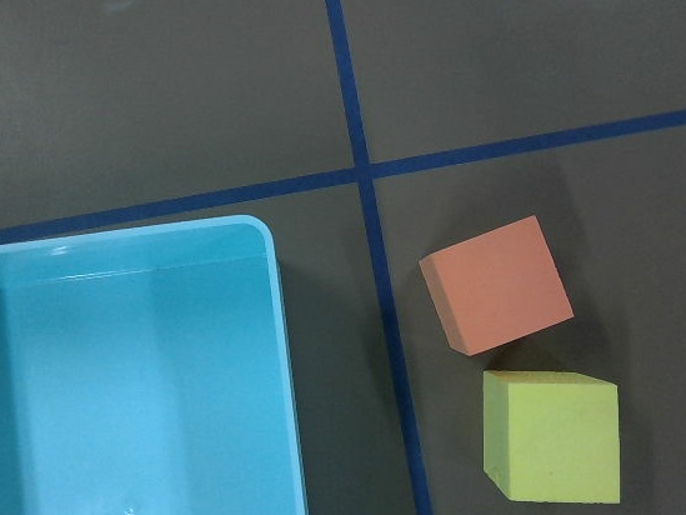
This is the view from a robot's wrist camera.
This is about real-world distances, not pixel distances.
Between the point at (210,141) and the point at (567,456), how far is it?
approx 0.292 metres
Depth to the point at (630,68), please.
Somewhere near 0.391 metres.
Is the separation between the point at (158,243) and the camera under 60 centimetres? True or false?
True
